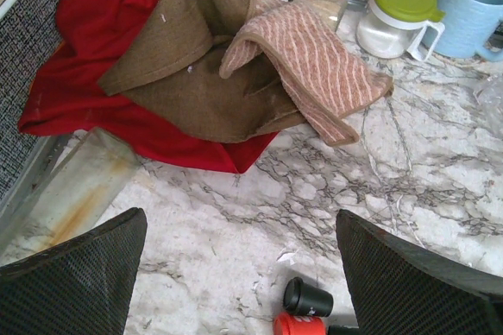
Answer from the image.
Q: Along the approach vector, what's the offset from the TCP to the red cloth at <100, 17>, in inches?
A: 13.8 inches
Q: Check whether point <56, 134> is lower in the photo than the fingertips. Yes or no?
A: no
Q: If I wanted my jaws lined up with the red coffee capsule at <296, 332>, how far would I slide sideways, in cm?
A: 5.5 centimeters to the right
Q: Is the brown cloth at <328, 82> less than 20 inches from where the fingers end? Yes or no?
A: yes
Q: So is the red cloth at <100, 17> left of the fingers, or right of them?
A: left
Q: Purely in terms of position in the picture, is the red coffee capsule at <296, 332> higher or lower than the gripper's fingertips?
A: lower
